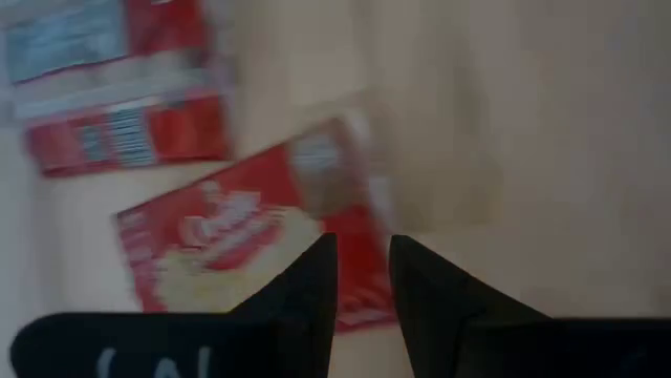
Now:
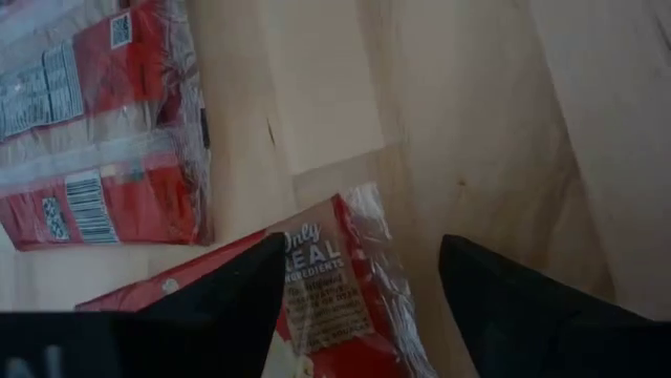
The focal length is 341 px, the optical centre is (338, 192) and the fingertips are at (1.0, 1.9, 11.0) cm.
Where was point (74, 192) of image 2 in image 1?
[115, 120]
